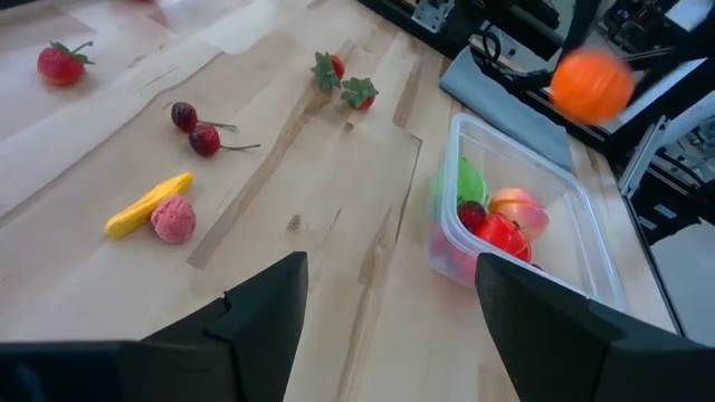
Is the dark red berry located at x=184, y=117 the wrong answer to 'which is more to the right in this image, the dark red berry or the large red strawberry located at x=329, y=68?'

yes

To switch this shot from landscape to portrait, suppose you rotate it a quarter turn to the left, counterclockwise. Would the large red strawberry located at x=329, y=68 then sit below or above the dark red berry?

above

